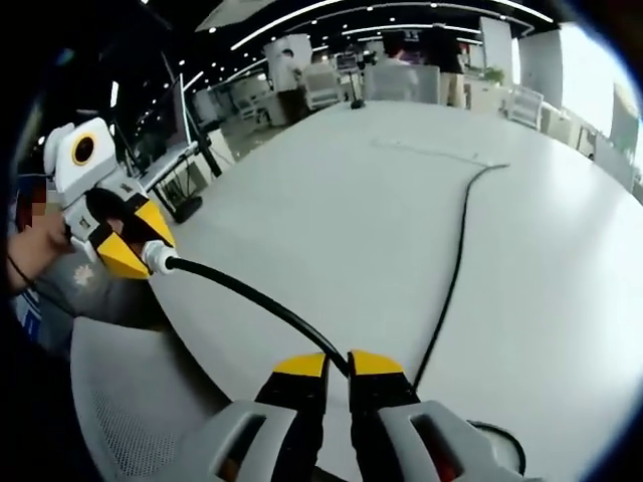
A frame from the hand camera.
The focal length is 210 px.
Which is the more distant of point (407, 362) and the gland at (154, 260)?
The farther one is point (407, 362).

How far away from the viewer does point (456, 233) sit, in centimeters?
Maybe 26.3 centimetres.

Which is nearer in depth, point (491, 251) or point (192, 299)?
Point (491, 251) is closest.

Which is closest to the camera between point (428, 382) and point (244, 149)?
Point (428, 382).

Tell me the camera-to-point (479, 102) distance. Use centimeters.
Somewhere near 195.5 centimetres.

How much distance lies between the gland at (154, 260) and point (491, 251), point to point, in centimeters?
I'd say 35.3 centimetres.

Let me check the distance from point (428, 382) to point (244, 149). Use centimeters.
The distance is about 390.9 centimetres.

